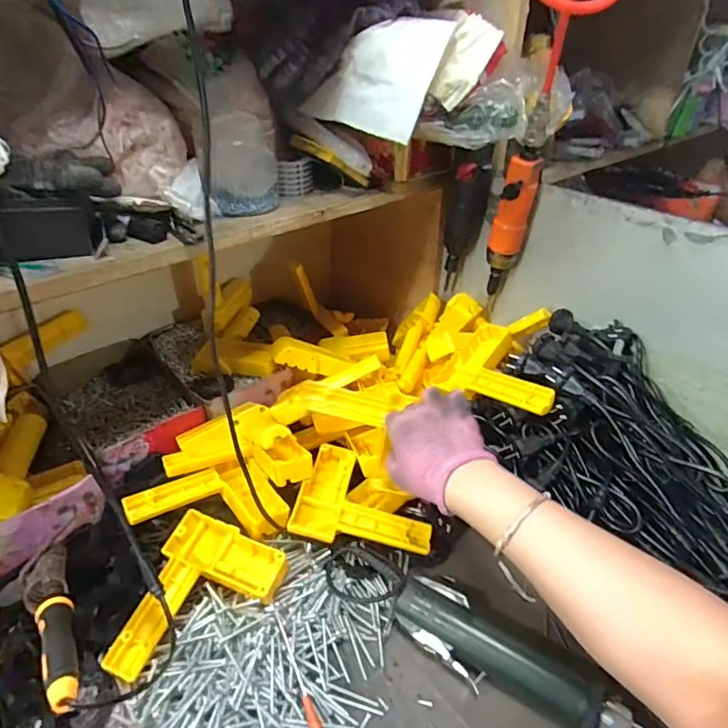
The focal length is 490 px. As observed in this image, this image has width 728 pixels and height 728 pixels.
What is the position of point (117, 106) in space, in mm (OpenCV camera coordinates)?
(-240, -251, 477)

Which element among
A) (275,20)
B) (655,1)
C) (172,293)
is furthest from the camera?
(655,1)

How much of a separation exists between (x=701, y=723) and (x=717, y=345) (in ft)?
1.190

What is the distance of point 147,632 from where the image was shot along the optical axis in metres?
0.428

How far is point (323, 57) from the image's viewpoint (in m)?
0.552

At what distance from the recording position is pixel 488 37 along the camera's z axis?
520 millimetres

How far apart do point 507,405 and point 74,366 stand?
593 mm

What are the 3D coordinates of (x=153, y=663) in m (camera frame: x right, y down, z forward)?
(-0.180, 0.256, 0.418)

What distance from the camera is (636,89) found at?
3.239ft

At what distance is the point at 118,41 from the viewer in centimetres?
48.4

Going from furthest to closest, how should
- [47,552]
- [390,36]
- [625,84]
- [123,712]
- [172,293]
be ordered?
[625,84] → [172,293] → [390,36] → [47,552] → [123,712]

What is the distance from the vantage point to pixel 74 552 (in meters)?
0.493

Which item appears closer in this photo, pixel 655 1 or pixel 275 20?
pixel 275 20

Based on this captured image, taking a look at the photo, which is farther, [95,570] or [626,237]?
[626,237]

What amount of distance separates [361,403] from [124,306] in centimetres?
39.5

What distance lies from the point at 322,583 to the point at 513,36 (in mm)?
648

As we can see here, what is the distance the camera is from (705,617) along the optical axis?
30.9cm

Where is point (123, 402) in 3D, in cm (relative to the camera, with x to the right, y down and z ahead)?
(-32.6, 5.2, 66.5)

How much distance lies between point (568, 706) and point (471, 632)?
0.294 feet

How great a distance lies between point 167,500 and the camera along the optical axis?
518 millimetres

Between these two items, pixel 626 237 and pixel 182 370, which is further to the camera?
pixel 182 370

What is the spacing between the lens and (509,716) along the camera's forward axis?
417 millimetres

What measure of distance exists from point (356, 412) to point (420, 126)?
0.331m
